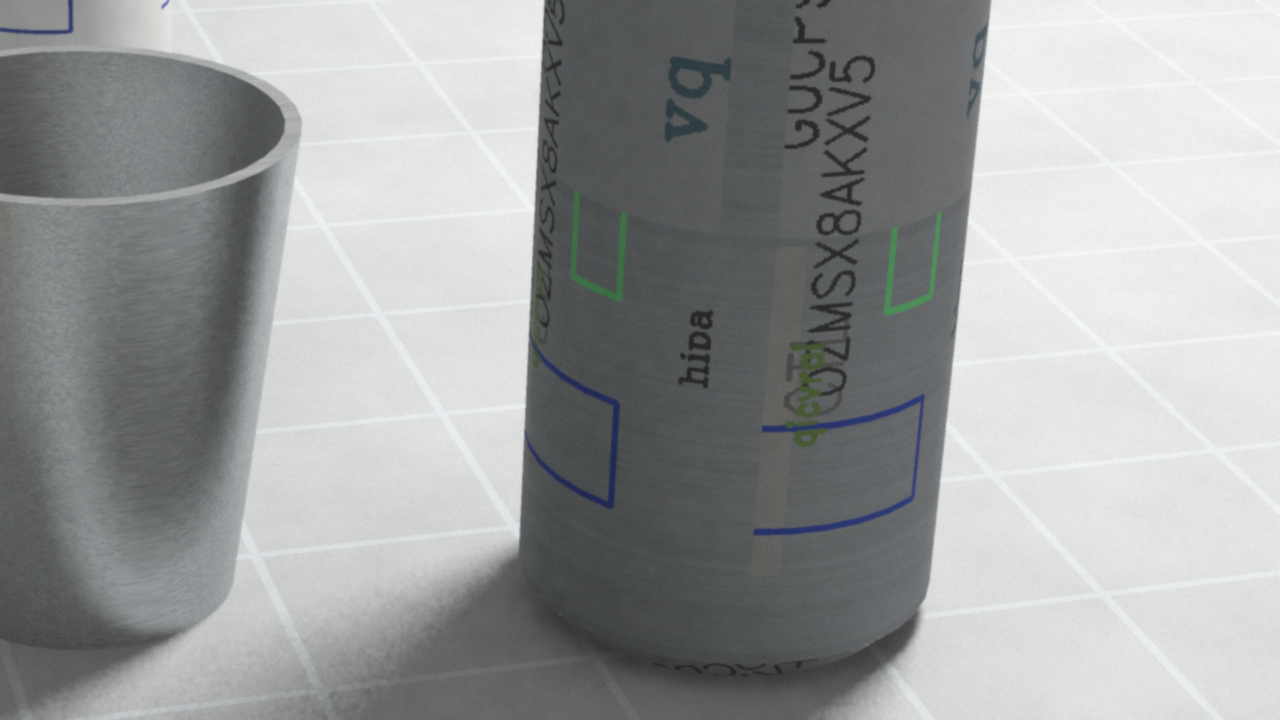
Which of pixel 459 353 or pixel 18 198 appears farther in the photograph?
pixel 459 353

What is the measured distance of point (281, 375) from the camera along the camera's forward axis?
0.71 m

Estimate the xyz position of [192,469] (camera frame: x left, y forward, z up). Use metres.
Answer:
(0.079, 0.587, -0.019)

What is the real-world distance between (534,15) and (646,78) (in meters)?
0.38

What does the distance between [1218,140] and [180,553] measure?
370 mm

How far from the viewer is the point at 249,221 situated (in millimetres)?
570

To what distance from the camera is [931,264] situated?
0.58m

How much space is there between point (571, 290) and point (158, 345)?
0.07m

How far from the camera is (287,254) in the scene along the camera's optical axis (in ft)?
2.51

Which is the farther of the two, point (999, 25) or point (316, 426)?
point (999, 25)

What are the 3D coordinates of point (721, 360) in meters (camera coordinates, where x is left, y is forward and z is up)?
(-0.014, 0.569, 0.000)

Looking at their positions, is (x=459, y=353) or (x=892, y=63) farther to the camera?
(x=459, y=353)

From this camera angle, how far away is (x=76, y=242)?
1.812ft

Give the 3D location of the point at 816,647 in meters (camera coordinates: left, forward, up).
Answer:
(-0.032, 0.597, -0.052)

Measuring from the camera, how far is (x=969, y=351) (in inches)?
29.03

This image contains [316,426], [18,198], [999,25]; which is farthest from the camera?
[999,25]

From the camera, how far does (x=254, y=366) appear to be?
59.2 cm

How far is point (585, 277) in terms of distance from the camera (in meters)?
0.58

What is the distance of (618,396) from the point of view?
58.0 centimetres

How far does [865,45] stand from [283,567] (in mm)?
162

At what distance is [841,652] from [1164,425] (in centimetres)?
13.8

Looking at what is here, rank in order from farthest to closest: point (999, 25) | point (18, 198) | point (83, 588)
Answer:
1. point (999, 25)
2. point (83, 588)
3. point (18, 198)

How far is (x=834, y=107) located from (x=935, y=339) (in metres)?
0.06
